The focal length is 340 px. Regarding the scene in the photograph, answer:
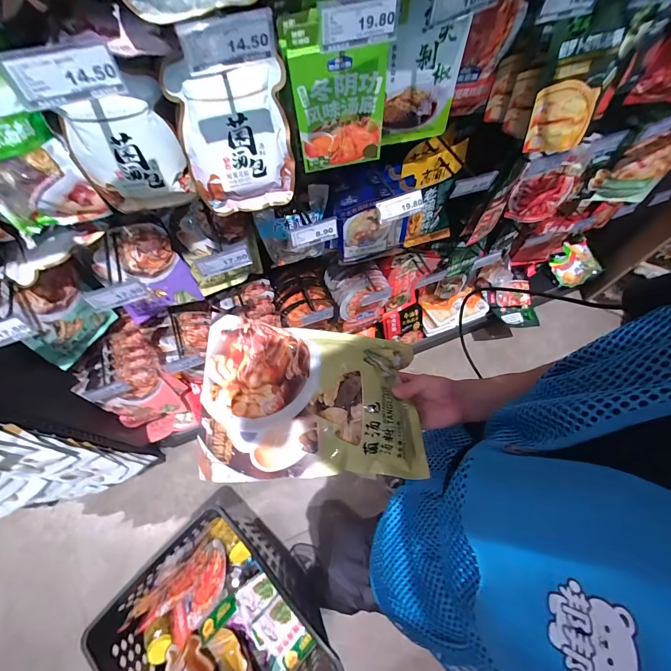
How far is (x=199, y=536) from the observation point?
0.893m

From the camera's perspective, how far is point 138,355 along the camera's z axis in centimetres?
99.9

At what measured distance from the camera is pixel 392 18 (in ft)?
1.439

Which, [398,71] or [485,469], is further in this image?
[398,71]

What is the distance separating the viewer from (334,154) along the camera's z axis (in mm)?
625

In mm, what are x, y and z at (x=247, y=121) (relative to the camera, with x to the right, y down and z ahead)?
(-129, -316, 520)

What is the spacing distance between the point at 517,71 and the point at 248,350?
856mm

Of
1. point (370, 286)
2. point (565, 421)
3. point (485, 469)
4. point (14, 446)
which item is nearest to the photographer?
point (565, 421)

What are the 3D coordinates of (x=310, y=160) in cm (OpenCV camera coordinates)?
(-4.5, -31.4, 62.9)

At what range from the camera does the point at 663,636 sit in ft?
0.553

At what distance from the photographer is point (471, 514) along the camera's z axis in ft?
0.998

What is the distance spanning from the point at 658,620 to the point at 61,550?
5.677 ft

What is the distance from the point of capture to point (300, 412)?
1.305 ft

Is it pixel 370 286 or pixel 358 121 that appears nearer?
pixel 358 121

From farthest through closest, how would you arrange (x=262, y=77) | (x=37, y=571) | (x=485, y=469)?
(x=37, y=571) > (x=262, y=77) > (x=485, y=469)

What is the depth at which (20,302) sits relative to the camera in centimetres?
71.0

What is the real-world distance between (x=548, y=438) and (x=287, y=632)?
881 millimetres

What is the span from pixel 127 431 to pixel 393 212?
103.2 centimetres

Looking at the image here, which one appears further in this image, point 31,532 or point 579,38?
point 31,532

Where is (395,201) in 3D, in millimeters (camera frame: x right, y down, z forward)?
(124, -272, 709)

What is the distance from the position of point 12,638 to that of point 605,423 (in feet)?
6.238

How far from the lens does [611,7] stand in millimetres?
664

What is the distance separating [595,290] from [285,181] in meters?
1.833
